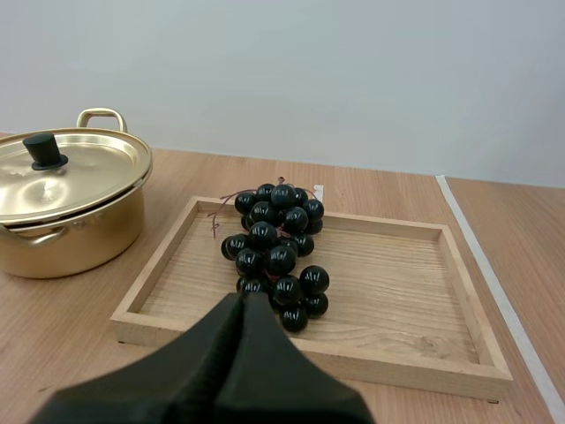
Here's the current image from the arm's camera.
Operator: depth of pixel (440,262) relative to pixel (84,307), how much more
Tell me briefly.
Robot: Around 4.7cm deeper.
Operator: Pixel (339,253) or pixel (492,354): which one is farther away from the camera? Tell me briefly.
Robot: Looks like pixel (339,253).
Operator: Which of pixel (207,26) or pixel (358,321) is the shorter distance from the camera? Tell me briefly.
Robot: Pixel (358,321) is nearer the lens.
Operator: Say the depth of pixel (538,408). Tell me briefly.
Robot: 21.5cm.
